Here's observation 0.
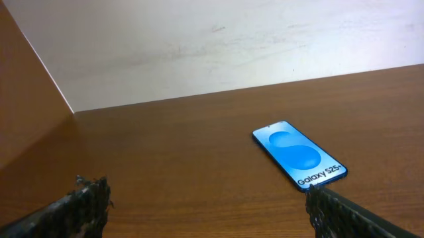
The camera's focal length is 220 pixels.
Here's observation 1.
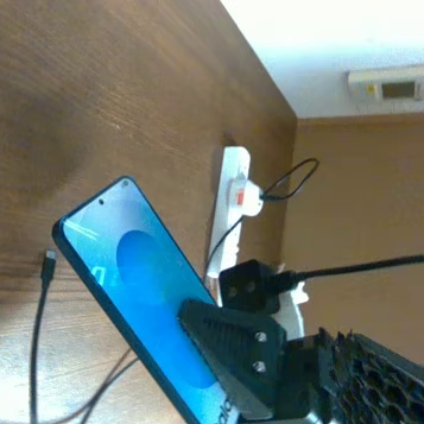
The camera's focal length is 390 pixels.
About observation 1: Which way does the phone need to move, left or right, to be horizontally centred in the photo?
right

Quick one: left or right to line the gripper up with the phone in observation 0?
right

